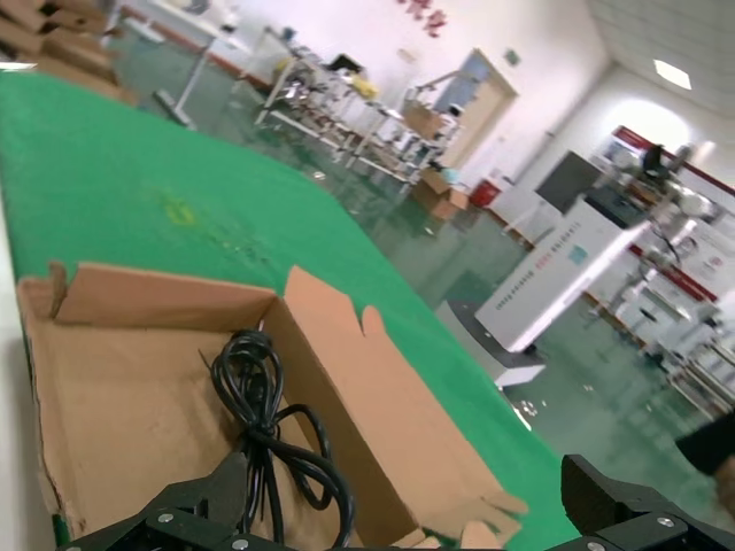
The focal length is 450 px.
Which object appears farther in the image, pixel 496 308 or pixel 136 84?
pixel 136 84

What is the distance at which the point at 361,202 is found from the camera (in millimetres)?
4078

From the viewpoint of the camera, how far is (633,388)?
4451 millimetres

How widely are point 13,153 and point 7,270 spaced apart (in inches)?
7.09

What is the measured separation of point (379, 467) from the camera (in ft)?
1.100

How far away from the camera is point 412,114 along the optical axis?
16.843ft

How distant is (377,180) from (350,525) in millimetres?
4976

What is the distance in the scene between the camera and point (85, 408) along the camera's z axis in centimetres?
28.4

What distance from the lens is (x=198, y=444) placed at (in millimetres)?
314

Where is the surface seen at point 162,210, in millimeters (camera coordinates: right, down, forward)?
(-245, -80, 528)

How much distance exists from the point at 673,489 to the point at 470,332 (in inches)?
81.93

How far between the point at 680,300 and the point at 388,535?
6.263 meters

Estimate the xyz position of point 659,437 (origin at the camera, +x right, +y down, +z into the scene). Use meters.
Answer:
(2.410, 1.330, 3.702)

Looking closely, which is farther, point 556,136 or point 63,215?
point 556,136

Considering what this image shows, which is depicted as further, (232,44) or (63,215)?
(232,44)

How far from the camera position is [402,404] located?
491mm

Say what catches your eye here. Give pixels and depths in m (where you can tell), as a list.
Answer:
- single cord [257,414]
- smaller box [343,367]: 0.428 m

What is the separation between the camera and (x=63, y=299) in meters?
0.307
